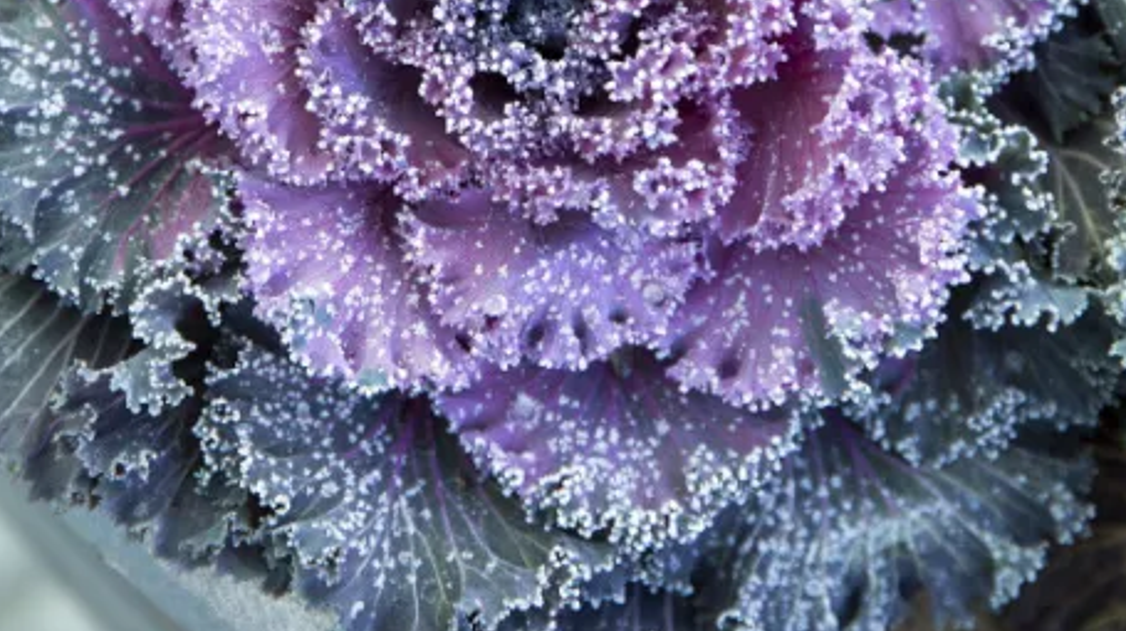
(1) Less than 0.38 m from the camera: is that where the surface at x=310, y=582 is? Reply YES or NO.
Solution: NO
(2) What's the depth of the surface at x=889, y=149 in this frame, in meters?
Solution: 0.63 m
